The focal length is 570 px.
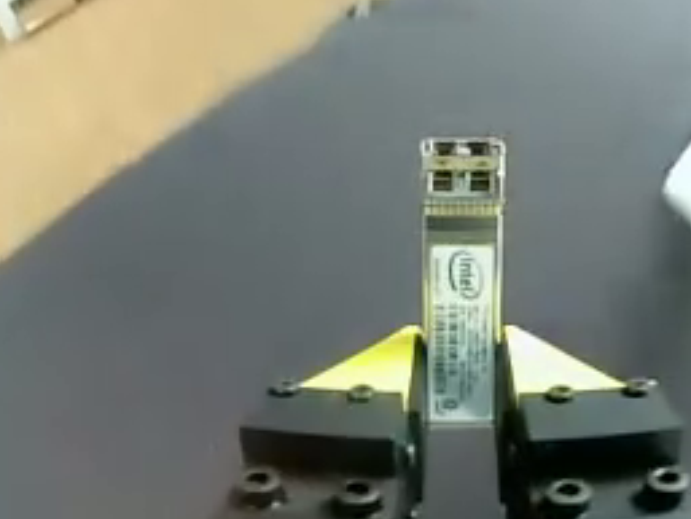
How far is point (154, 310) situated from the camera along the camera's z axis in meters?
0.30

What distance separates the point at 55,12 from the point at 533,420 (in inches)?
60.26

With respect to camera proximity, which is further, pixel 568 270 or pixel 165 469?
pixel 568 270

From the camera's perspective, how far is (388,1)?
1.199 ft

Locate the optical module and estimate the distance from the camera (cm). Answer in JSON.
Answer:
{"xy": [461, 237], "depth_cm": 10.9}

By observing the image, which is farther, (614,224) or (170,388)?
(614,224)

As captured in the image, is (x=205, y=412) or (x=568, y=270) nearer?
(x=205, y=412)

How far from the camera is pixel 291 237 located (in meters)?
0.32

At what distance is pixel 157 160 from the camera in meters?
0.33

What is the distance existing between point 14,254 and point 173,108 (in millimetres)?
951

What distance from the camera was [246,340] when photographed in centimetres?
30.0

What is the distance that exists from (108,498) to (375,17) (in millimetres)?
346

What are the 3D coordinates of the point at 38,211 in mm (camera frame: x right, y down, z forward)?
(-672, -63, 1107)

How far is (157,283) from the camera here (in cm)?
30.8

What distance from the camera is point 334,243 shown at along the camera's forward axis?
0.32 metres

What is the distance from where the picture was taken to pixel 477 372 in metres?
0.11

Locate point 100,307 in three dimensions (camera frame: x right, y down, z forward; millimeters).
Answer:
(-140, 34, 303)

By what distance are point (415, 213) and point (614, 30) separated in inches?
8.45
